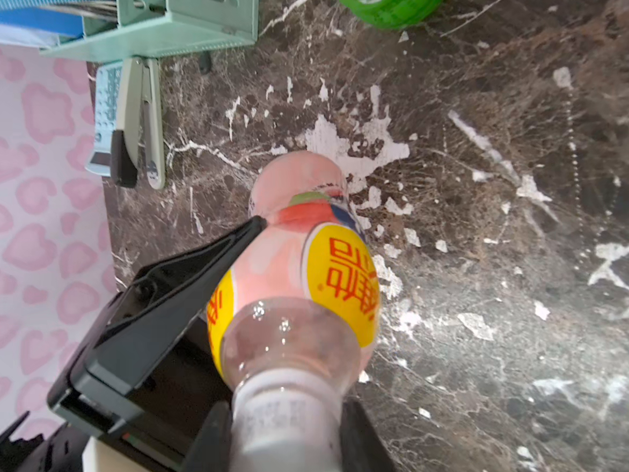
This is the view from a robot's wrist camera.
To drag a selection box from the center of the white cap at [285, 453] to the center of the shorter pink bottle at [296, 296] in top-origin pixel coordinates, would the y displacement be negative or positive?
Negative
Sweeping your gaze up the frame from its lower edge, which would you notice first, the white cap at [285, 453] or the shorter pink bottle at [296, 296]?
The white cap
